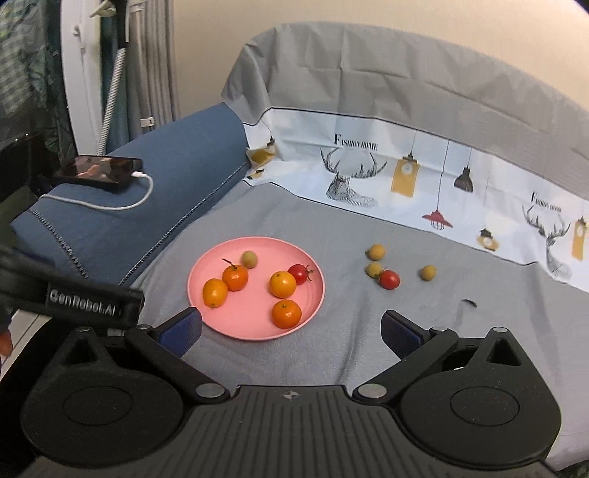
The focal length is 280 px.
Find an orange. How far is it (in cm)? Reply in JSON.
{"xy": [287, 312], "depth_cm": 34.6}
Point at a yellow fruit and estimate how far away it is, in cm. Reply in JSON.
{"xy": [377, 251], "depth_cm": 47.8}
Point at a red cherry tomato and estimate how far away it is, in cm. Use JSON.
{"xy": [301, 273], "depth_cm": 41.1}
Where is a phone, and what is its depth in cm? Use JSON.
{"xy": [109, 173], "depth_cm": 33.3}
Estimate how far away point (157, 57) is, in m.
0.753
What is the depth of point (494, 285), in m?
0.430
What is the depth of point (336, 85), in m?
0.614
